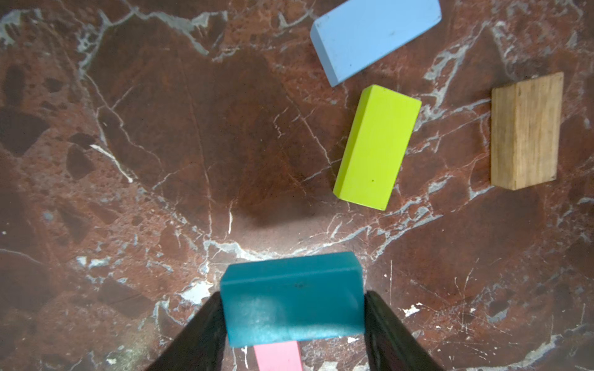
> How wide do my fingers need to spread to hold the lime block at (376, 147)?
Just about 3.3 centimetres.
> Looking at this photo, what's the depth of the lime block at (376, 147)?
Looks like 11.6 centimetres.
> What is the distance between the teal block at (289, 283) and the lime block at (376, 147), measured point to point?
About 8.1 centimetres.
